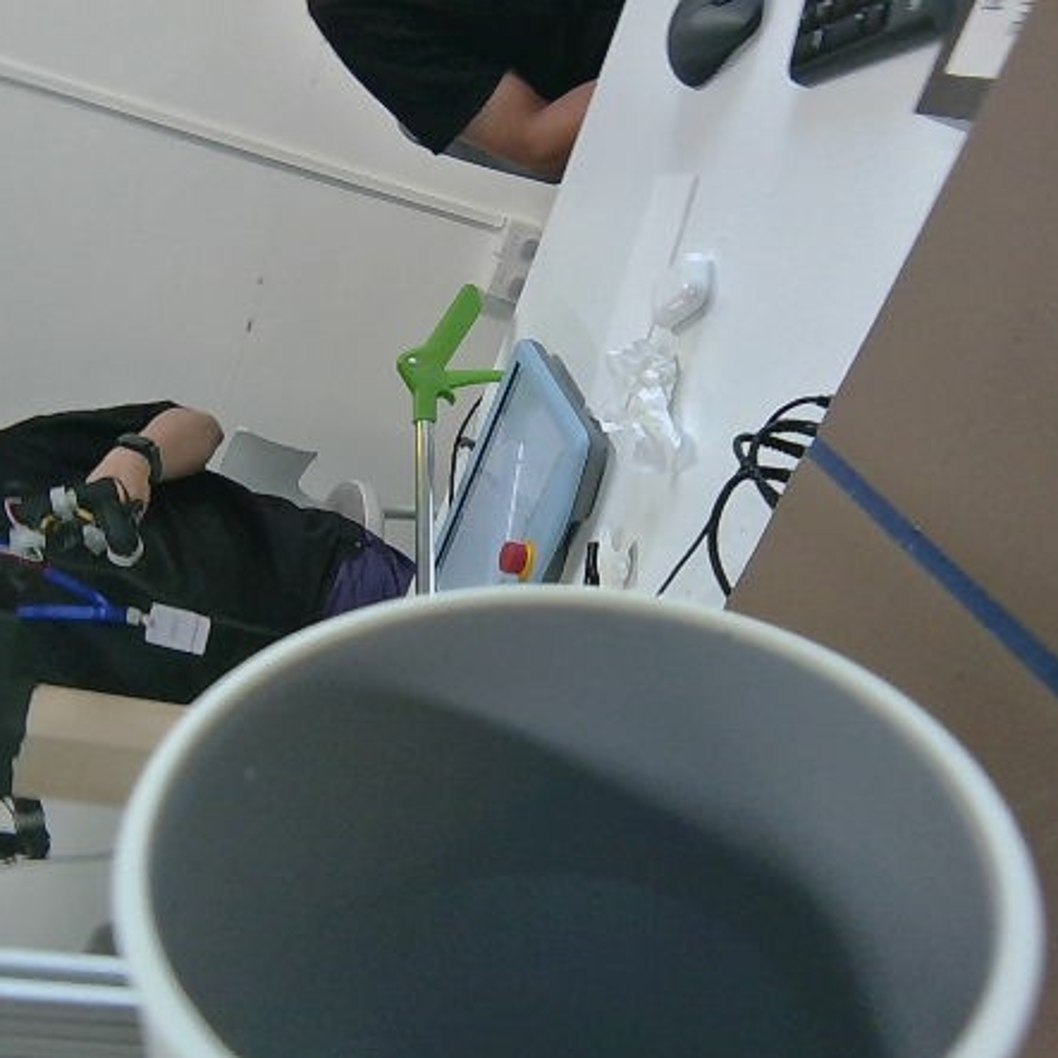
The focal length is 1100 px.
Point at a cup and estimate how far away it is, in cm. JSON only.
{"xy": [474, 837], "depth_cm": 15.7}
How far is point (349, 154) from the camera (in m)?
2.284
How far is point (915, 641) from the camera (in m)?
0.415
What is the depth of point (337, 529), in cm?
166.7
